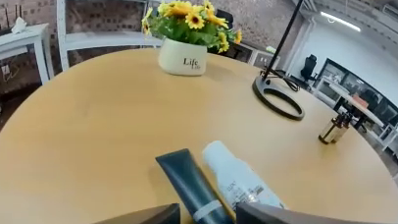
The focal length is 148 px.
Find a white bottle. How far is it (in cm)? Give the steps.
Position in the image: (237, 175)
Edge pixels: (224, 198), (252, 169)
Size in pixels = √((252 − 224)² + (198 − 169)²) = 40 px
Real size ≈ 3.6 cm
Distance = focal length × real size / size in pixels = 148 × 3.6 / 40 = 13.3 cm
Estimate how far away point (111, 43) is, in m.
1.071
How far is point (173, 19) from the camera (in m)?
0.293
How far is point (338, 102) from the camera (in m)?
1.718
